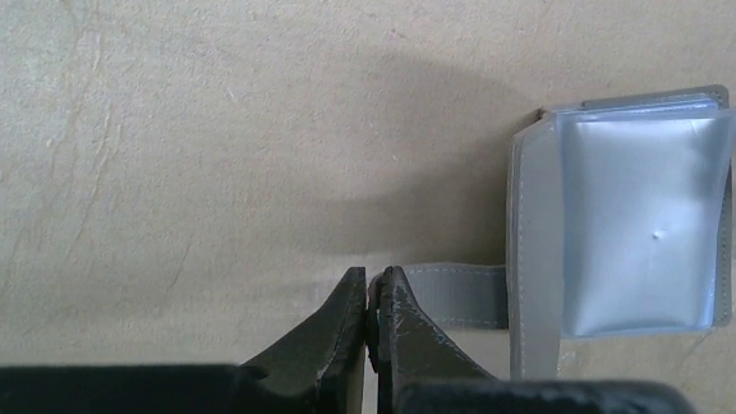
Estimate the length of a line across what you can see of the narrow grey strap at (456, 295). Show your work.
Physical span ≈ 2.5 cm
Edge pixels: (456, 263), (456, 326)
Span in the image = 326 - 263 = 63 px
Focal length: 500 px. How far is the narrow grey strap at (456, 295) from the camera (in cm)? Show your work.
Depth = focal length · physical span / span in the image = 500 · 2.5 / 63 = 19.8 cm
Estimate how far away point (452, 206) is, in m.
0.197
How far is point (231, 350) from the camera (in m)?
0.180
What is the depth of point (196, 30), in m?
0.158
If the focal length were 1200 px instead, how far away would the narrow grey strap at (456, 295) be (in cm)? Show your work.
Depth = focal length · physical span / span in the image = 1200 · 2.5 / 63 = 47.6 cm
